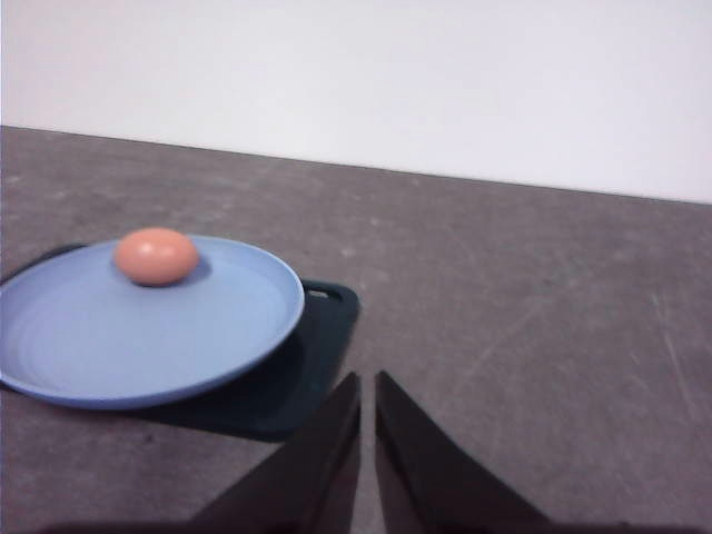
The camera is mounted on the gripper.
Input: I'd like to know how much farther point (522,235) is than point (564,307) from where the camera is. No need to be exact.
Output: 131 millimeters
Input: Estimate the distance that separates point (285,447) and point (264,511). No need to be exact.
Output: 18 millimeters
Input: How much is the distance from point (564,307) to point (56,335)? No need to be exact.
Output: 383 millimeters
